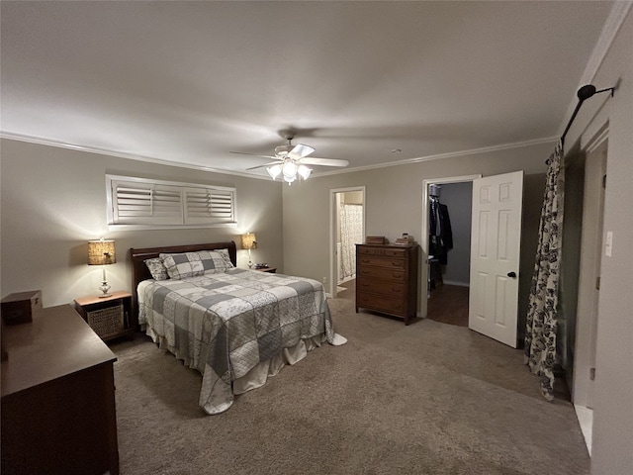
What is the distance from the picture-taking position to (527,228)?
320 centimetres

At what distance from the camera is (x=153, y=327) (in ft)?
10.1

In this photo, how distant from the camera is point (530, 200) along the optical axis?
3.20 metres

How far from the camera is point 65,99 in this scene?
2047 mm

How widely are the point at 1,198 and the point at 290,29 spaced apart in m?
3.52

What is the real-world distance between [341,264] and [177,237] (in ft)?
12.0

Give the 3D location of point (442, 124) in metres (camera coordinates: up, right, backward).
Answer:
(1.12, 1.24, -2.59)

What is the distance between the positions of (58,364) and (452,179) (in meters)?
4.25

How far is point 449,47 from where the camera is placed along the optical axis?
146 cm

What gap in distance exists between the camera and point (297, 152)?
2592 mm

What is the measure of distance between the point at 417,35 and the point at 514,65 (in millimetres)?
752

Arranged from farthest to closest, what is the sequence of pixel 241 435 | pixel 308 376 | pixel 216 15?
pixel 308 376 → pixel 241 435 → pixel 216 15

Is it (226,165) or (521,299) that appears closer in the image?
(521,299)

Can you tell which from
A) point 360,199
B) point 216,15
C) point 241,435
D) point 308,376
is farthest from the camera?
point 360,199

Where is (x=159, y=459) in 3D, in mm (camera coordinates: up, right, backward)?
(-1365, -964, -1616)

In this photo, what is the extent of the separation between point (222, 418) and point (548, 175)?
3.55 metres

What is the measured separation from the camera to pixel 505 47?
1458 mm

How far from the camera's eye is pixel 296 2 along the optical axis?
1160mm

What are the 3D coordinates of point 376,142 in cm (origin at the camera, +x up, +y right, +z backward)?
(114, 71, -313)

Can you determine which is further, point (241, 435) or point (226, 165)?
point (226, 165)

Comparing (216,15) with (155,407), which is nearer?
(216,15)

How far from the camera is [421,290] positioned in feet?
13.3

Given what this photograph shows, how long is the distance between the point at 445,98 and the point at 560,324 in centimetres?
244
